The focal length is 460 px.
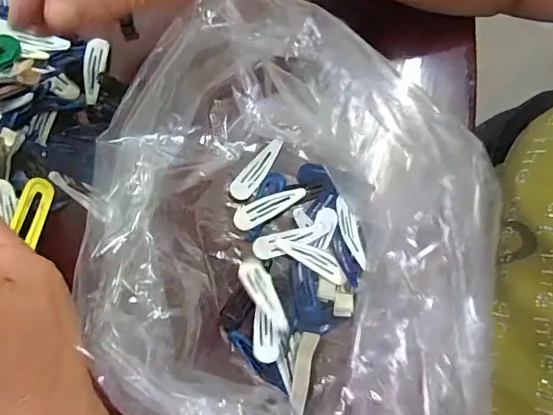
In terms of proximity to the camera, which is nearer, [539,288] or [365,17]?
[539,288]

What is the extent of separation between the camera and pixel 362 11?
319 millimetres

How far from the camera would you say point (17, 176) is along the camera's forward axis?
0.264 m

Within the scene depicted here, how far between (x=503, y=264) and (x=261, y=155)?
153 mm

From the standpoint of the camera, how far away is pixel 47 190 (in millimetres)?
261

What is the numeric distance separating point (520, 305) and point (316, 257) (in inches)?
4.27

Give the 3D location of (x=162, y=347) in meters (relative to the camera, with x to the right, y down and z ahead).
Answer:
(-0.051, 0.063, 0.204)

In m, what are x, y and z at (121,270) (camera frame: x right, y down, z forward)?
(-0.071, 0.029, 0.208)

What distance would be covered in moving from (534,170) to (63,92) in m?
0.286

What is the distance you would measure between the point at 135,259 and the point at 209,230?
0.207 ft

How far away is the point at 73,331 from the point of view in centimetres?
18.7

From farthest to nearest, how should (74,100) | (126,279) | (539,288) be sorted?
(74,100), (539,288), (126,279)

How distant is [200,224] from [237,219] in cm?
2.2

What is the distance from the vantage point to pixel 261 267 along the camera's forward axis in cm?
26.4

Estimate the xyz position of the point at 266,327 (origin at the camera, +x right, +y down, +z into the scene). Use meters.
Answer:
(-0.005, 0.066, 0.250)

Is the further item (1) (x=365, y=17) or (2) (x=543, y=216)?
(1) (x=365, y=17)

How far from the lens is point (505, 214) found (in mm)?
270

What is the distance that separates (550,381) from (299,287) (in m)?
0.128

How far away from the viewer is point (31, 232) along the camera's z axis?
24.7cm

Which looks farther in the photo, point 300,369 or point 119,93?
point 119,93

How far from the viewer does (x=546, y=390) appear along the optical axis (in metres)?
0.213

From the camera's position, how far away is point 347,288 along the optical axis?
25.9 cm

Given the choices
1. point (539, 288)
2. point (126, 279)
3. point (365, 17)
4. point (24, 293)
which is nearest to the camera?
point (24, 293)
